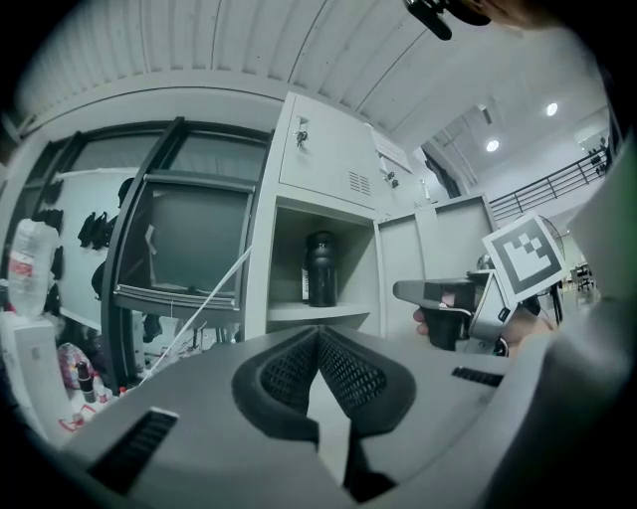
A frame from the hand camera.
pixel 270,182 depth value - 10.9 inches
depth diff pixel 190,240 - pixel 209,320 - 4.8 inches
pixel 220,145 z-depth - 45.5 inches
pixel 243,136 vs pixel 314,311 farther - Pixel 243,136
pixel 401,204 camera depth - 18.2 inches
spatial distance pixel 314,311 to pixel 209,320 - 34.9 inches
